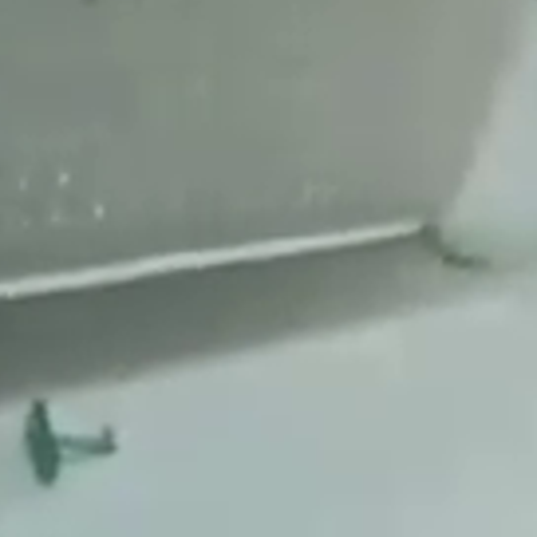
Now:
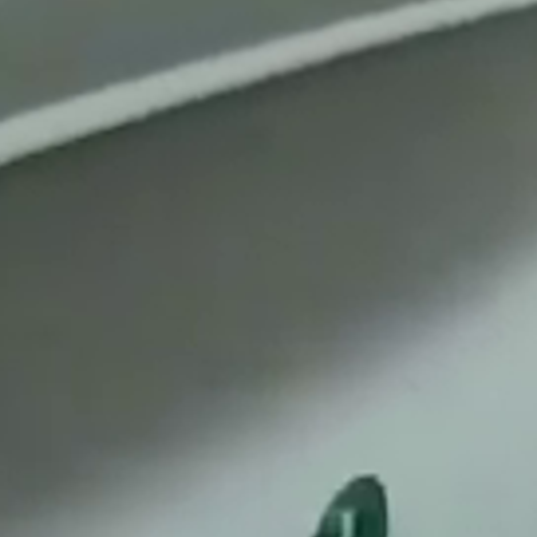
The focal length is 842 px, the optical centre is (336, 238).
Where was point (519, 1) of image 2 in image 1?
[239, 259]
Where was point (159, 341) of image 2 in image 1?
[16, 368]
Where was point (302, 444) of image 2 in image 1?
[58, 405]
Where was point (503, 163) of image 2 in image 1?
[188, 329]
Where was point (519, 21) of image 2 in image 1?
[233, 269]
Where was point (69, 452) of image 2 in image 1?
out of view
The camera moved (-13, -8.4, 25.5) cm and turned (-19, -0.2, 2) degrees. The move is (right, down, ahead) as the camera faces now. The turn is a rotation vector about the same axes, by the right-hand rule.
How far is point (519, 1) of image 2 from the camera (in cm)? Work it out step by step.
Same point in image 1: (239, 259)
Lens distortion: too large to triangulate
Estimated depth ≈ 28.4 cm
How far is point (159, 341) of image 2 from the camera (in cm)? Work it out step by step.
Same point in image 1: (16, 368)
Lens distortion: too large to triangulate
Estimated depth ≈ 15.9 cm
